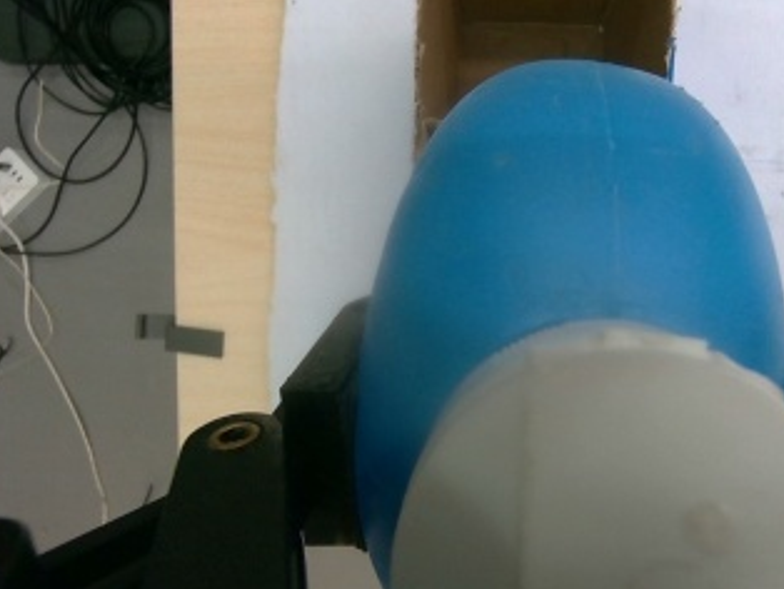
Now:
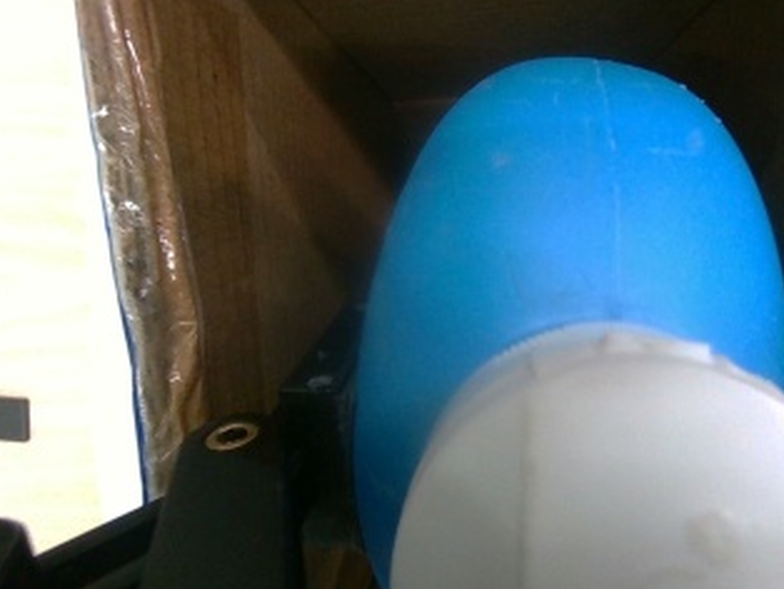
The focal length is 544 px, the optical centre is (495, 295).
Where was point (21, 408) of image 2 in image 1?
[220, 338]
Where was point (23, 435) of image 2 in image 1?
[219, 354]
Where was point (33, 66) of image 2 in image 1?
[248, 132]
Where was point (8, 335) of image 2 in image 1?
[216, 291]
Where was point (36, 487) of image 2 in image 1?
[224, 387]
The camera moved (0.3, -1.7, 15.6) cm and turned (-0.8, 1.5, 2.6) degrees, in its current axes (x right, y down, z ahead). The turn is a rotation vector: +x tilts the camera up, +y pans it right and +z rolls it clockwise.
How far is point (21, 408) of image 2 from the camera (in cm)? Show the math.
Same point in image 1: (220, 338)
Lens distortion: small
Without the rotation = (220, 338) rotated by (0.8, -1.5, -2.6) degrees = (204, 344)
Shift in x = 204 − 21 = 183 px
Pixels from centre = 204 − 495 = -291 px
Depth = (focal length × move right − pixels from centre × move ahead) / shift = (544 × 0.3 − (-291) × 15.6) / 183 = (163.2 − (-4539.6)) / 183 = 4702.8 / 183 = 25.7 cm
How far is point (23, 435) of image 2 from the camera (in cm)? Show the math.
Same point in image 1: (219, 354)
Lens distortion: small
Without the rotation = (219, 354) rotated by (0.8, -1.5, -2.6) degrees = (204, 360)
Shift in x = 204 − 23 = 181 px
Pixels from centre = 204 − 495 = -291 px
Depth = (focal length × move right − pixels from centre × move ahead) / shift = (544 × 0.3 − (-291) × 15.6) / 181 = (163.2 − (-4539.6)) / 181 = 4702.8 / 181 = 26.0 cm
